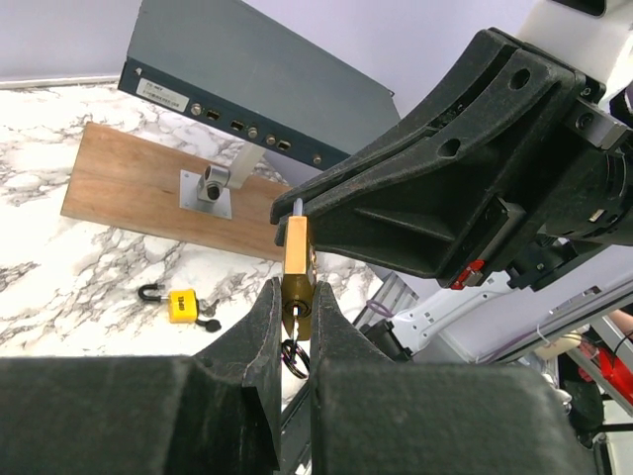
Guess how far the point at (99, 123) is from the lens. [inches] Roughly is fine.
28 in.
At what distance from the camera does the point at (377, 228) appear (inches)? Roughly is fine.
7 in.
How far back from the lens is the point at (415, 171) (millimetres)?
151 mm.
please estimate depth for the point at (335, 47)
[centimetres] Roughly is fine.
80 cm.
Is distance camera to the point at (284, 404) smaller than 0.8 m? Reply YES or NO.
YES.
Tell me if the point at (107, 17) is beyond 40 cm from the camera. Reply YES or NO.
YES.
